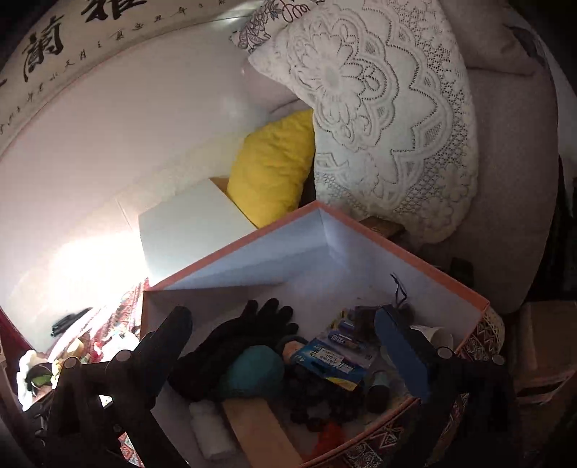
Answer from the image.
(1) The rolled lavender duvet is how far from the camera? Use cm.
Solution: no rolled lavender duvet in view
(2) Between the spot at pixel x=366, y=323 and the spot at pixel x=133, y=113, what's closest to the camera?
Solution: the spot at pixel x=366, y=323
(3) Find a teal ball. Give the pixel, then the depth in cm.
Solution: x=252, y=370, 22.5 cm
